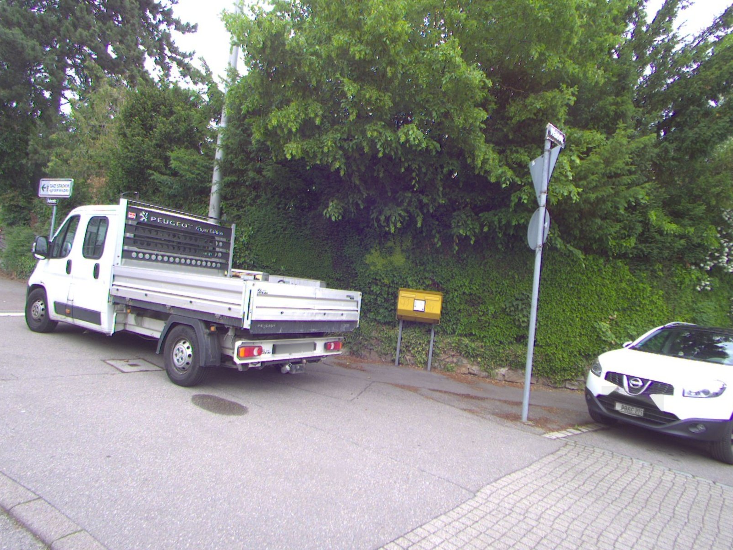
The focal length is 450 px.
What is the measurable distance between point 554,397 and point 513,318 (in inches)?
62.2

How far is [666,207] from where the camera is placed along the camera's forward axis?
32.5 ft

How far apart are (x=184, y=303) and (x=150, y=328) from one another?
4.53 feet

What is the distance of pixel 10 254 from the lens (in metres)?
15.9

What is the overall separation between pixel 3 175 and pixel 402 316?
54.4 feet

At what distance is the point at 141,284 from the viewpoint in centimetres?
600

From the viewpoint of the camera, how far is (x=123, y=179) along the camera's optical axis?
11.1m

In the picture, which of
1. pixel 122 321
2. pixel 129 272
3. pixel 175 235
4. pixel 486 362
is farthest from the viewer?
pixel 486 362

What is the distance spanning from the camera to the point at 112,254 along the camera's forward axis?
21.4ft

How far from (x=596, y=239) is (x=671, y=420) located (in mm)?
4200

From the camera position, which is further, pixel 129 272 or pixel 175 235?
pixel 175 235

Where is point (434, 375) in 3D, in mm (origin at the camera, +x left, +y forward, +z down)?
(-1311, 8643, 1856)

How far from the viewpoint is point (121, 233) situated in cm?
643

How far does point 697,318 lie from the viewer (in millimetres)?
9563

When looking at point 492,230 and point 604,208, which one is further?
point 492,230

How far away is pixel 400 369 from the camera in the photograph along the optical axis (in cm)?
871

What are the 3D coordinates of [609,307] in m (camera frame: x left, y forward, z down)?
(-4.84, 8.89, 0.62)

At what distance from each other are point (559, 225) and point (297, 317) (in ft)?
18.2

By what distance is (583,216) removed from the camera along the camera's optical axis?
8092 millimetres

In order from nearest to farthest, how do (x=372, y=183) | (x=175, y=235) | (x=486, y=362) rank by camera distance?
(x=175, y=235), (x=372, y=183), (x=486, y=362)

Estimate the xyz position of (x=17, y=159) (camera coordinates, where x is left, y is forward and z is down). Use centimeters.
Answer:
(1232, 1633, -392)

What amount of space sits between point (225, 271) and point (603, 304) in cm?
726

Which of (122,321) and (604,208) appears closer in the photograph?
(122,321)
